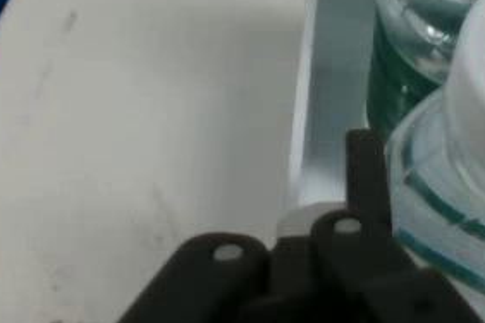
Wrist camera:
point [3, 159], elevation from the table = 0.0 inches
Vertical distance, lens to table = 13.5 inches
